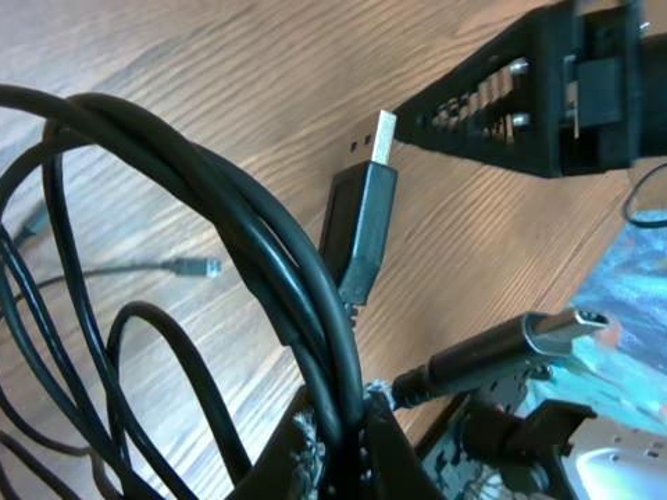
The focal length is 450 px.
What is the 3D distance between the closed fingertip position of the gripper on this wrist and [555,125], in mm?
142

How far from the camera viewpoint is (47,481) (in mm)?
339

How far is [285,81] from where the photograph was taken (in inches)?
17.78

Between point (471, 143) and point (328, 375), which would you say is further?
point (471, 143)

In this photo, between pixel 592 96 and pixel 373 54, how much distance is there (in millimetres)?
370

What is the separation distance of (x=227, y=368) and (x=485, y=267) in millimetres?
355

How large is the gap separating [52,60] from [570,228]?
26.95 inches

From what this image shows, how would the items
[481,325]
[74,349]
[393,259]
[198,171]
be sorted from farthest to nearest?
[481,325] → [393,259] → [74,349] → [198,171]

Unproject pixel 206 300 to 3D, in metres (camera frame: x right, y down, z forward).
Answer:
(-0.113, 0.045, 0.405)

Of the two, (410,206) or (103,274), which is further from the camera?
(410,206)

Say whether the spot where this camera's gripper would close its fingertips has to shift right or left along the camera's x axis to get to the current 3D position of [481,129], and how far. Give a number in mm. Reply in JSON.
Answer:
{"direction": "right", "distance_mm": 63}

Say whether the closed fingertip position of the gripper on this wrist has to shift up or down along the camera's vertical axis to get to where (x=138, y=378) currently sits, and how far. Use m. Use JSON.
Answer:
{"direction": "down", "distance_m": 0.072}

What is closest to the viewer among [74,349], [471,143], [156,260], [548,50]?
[548,50]

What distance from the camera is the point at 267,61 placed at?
17.43 inches

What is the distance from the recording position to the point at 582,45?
179 millimetres

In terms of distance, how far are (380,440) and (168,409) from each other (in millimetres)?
364

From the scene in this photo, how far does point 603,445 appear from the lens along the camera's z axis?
1.161 ft

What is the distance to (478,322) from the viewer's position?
578 millimetres

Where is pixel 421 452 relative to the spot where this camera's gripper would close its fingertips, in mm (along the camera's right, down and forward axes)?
(97, 194, 408)

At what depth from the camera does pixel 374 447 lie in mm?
66

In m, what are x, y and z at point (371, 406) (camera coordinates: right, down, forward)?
(0.007, 0.029, 0.082)

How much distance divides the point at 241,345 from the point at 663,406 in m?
1.120

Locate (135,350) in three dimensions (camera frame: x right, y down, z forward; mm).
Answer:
(-162, 83, 374)

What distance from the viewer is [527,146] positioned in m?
0.182

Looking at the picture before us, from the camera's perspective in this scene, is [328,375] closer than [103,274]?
Yes

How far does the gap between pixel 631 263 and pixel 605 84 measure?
0.914m

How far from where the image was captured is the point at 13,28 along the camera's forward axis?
1.118 ft
